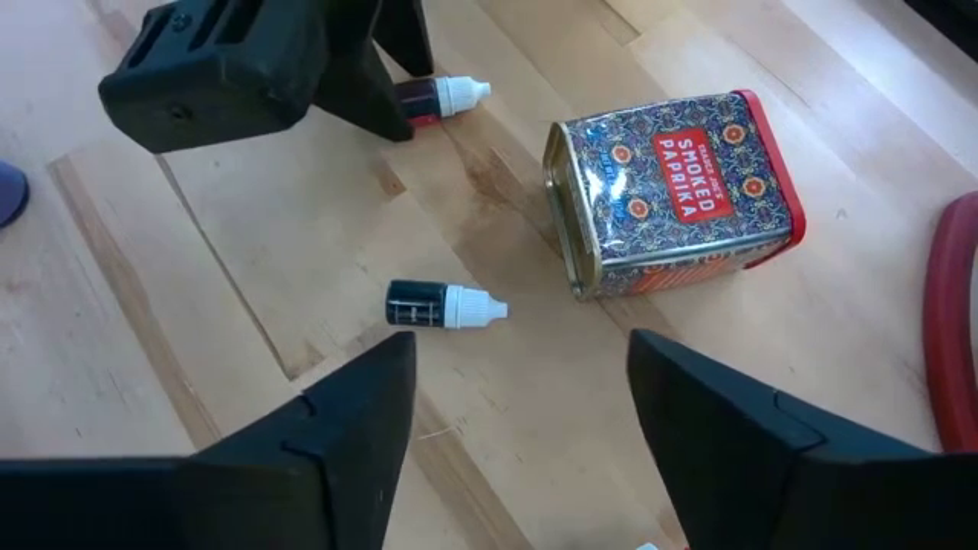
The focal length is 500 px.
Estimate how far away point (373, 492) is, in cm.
7.4
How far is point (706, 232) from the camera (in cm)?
17.8
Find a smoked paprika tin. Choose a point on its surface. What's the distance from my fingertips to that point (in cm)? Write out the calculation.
Where the fingertips would meet: at (533, 360), depth ≈ 10.9 cm
Smoked paprika tin: at (677, 207), depth ≈ 18.1 cm
Forward = object depth - fingertip depth = 18.1 - 10.9 = 7.2 cm
Right of the fingertips ≈ 6.0 cm
Down from the fingertips ≈ -4.4 cm
Straight-line distance = √(forward² + right² + down²) = √(7.2² + 6.0² + (-4.4)²) = 10.4 cm
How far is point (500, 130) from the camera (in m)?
0.24
